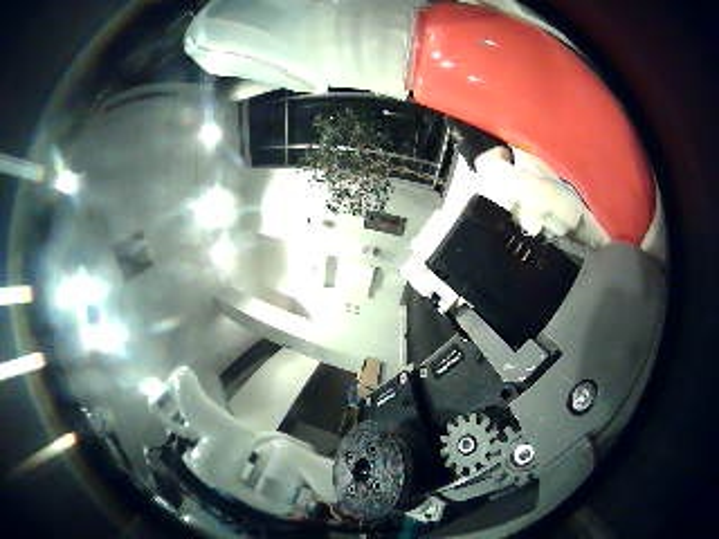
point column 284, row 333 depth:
2.94 metres
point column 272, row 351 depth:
4.45 metres
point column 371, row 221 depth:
3.02 metres
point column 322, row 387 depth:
3.90 metres
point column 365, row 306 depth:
4.05 metres
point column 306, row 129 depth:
2.76 metres
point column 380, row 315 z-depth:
3.75 metres
